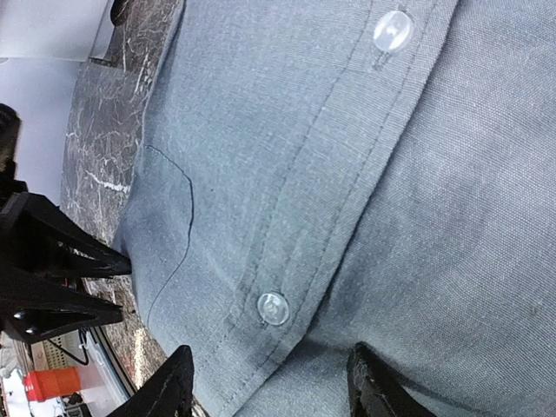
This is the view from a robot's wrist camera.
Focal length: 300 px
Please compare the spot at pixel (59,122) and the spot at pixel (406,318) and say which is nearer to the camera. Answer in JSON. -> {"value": "spot at pixel (406,318)"}
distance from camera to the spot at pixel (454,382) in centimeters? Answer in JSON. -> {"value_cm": 6.2}
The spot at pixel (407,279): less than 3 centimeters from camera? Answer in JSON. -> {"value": false}
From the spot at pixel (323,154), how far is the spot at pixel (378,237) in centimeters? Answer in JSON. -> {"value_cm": 2.7}
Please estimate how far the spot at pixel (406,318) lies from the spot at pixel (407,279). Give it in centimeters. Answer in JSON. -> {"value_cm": 1.2}
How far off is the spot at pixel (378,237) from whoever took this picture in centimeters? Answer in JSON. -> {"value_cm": 7.4}
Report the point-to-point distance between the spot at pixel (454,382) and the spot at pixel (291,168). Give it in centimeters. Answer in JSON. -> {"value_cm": 8.0}
